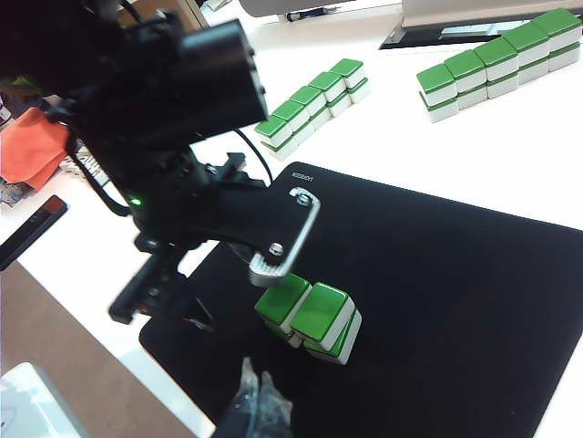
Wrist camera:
[INFO] the mahjong wall at [314, 100] depth estimate: 556 millimetres.
[INFO] measured distance the mahjong wall at [314, 100] to the orange cloth at [31, 146]: 636 millimetres.
[INFO] the dark phone at [31, 228]–point [169, 332] distance: 453 millimetres.
[INFO] depth to point [92, 136]: 236 millimetres.
[INFO] closest to lens, the orange cloth at [31, 146] or the dark phone at [31, 228]: The dark phone.
